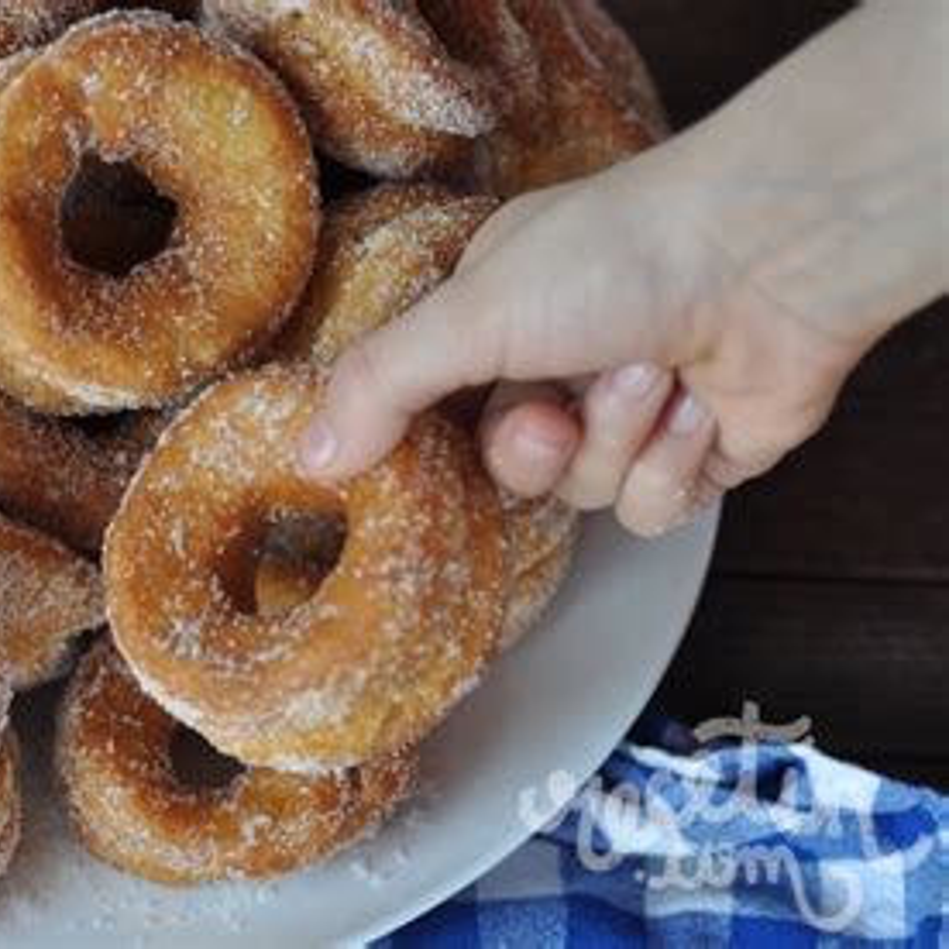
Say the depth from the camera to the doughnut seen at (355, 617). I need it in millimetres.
680 mm
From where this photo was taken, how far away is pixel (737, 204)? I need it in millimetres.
647 mm
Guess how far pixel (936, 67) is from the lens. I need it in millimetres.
629 mm
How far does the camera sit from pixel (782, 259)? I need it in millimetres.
656 mm
